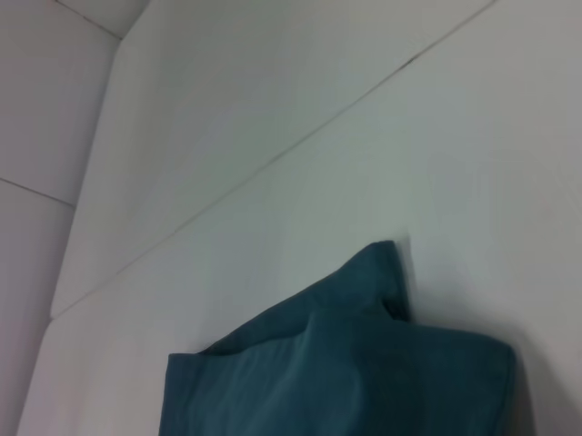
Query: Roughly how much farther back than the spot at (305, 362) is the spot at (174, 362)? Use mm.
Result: 153 mm
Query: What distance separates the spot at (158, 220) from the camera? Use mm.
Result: 618 mm
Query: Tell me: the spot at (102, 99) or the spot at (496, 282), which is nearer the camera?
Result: The spot at (496, 282)
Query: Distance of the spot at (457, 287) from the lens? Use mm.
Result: 269 mm
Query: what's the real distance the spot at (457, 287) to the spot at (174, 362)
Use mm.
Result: 236 mm
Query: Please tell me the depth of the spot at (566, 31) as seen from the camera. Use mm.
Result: 274 mm
